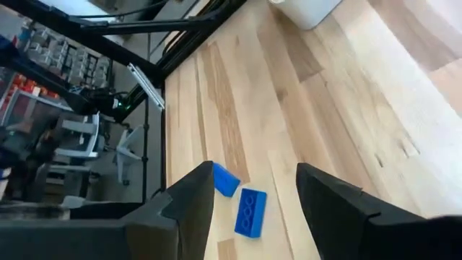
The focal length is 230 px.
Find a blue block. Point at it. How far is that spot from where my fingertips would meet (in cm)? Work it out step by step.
Where the fingertips would meet: at (256, 171), depth ≈ 10.9 cm
Blue block: at (253, 203), depth ≈ 33.6 cm
Forward = object depth - fingertip depth = 33.6 - 10.9 = 22.7 cm
Right of the fingertips ≈ 1.7 cm
Down from the fingertips ≈ 8.4 cm
Straight-line distance = √(forward² + right² + down²) = √(22.7² + 1.7² + 8.4²) = 24.3 cm
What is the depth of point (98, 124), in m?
2.087
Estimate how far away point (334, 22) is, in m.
0.358
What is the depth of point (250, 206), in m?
0.339
